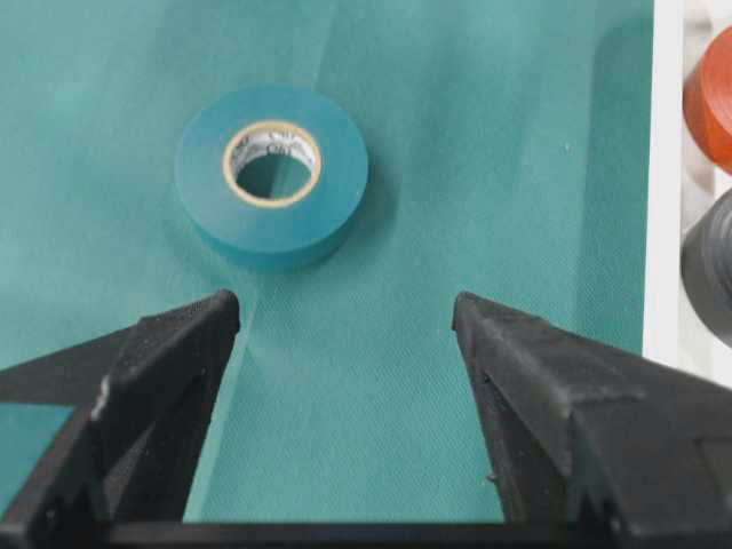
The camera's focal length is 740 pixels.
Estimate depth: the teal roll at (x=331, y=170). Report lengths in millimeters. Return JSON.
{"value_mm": 279}
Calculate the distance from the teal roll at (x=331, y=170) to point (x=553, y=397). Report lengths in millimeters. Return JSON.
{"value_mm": 192}
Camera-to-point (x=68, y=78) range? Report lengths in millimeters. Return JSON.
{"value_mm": 310}
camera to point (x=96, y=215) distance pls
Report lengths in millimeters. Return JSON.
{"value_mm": 287}
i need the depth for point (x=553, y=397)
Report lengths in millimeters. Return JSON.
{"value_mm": 99}
